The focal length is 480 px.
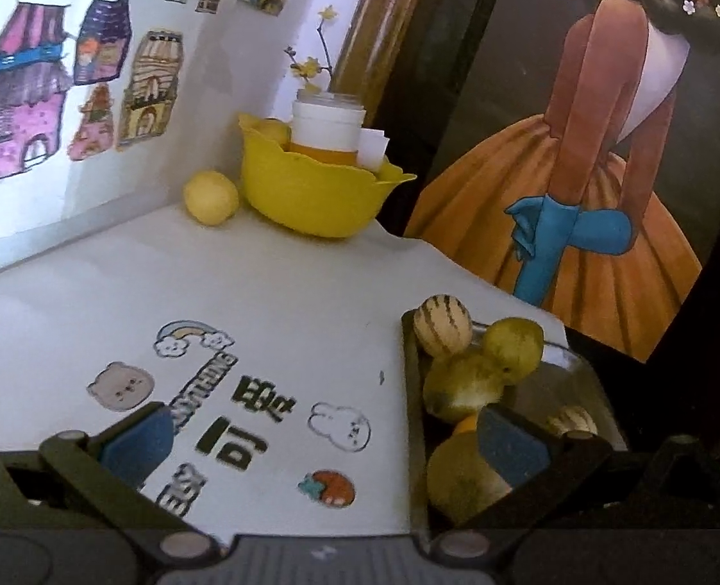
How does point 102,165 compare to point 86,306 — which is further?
point 102,165

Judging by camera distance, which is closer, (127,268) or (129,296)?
(129,296)

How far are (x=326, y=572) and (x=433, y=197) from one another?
0.86 m

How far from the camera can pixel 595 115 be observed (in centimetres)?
75.2

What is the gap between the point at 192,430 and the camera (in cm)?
23.6

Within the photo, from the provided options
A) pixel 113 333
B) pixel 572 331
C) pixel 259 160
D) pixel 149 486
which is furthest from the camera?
pixel 572 331

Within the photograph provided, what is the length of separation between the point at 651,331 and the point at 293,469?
905 mm

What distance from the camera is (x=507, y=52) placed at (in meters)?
0.75

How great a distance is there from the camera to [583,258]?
84.8cm

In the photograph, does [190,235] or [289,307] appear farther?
[190,235]

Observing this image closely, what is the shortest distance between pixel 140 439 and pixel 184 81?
384mm

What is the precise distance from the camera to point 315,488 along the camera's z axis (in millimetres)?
235

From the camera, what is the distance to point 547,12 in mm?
702

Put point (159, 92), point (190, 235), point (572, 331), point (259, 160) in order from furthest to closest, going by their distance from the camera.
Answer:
point (572, 331), point (259, 160), point (190, 235), point (159, 92)

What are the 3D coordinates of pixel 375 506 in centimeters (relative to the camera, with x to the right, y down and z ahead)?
(1.0, 11.5, 23.8)

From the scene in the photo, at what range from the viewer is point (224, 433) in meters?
0.24

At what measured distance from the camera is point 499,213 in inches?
33.74

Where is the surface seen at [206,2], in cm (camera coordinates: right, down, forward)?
(-13.5, -26.6, 36.0)

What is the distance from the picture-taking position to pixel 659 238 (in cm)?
80.0

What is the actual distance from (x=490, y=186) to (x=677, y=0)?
563 millimetres

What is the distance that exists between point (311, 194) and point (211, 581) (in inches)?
18.29

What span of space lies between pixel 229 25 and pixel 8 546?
1.616 ft

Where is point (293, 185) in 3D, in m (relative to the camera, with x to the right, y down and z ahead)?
(-0.069, -0.113, 0.487)
